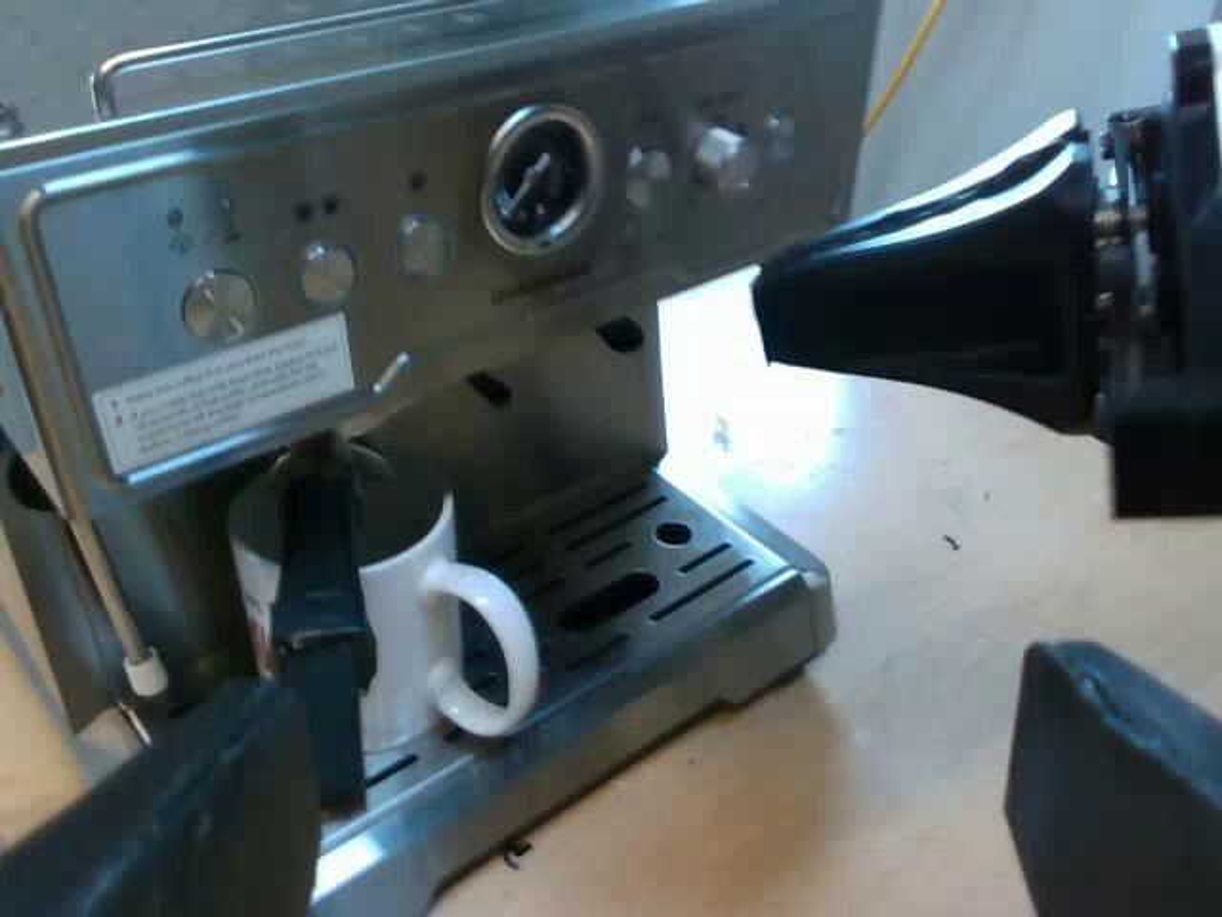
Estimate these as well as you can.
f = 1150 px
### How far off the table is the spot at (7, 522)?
6.0 inches

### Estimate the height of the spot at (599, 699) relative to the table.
2.1 inches

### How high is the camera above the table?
16.6 inches

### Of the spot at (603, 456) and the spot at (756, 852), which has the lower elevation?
the spot at (756, 852)

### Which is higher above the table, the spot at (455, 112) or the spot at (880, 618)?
the spot at (455, 112)

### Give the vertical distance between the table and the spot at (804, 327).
11.7 inches

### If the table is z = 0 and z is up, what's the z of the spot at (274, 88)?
12.6 inches

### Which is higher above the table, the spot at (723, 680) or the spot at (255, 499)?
the spot at (255, 499)

